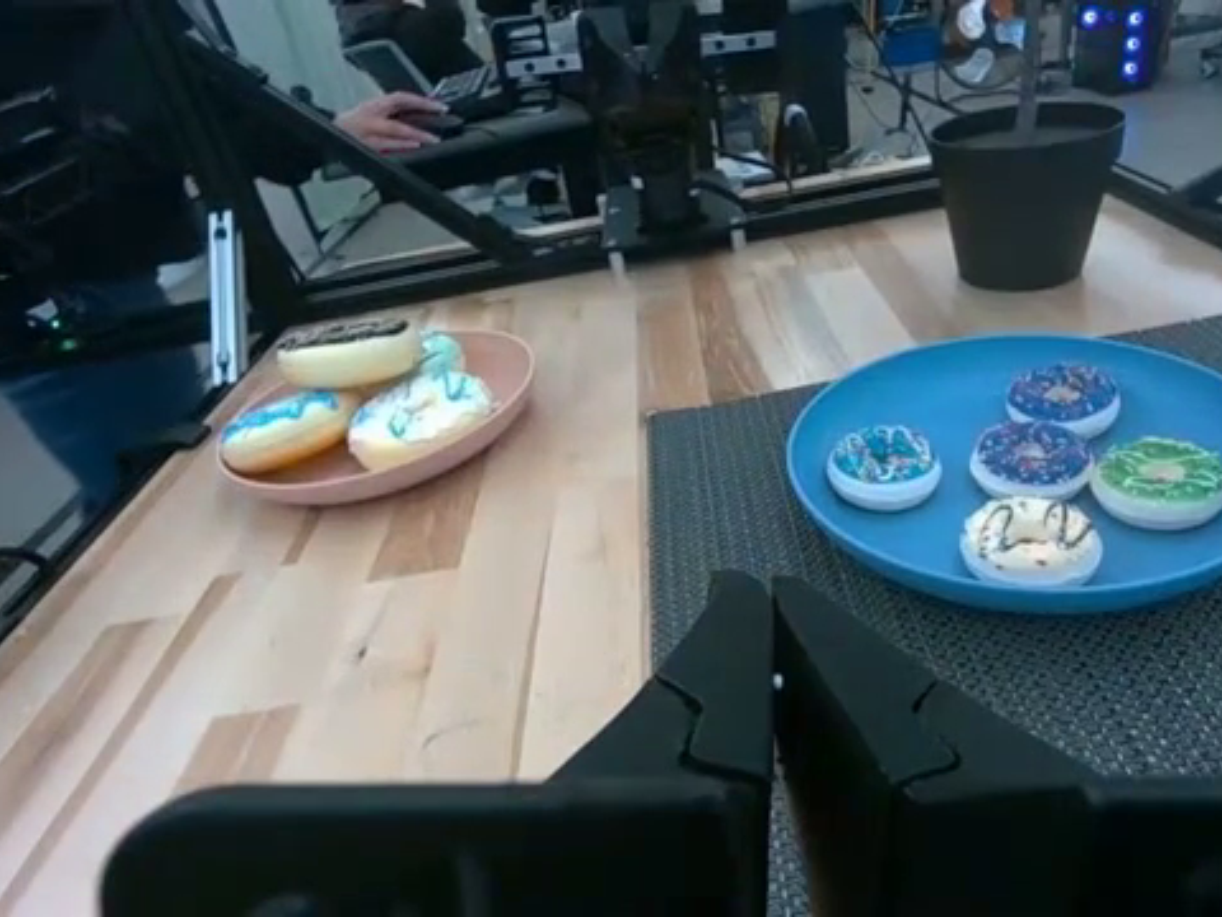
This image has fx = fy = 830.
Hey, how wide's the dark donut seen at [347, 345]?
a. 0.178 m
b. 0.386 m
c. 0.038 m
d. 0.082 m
c. 0.038 m

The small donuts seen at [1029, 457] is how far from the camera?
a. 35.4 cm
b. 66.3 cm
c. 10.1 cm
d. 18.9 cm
a. 35.4 cm

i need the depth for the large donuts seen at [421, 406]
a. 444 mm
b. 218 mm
a. 444 mm

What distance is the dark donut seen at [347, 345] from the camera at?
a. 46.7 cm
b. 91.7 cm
a. 46.7 cm

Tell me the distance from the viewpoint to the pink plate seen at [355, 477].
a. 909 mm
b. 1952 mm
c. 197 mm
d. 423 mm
d. 423 mm

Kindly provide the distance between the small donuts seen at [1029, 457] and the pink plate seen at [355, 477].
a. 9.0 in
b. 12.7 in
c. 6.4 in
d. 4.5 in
b. 12.7 in

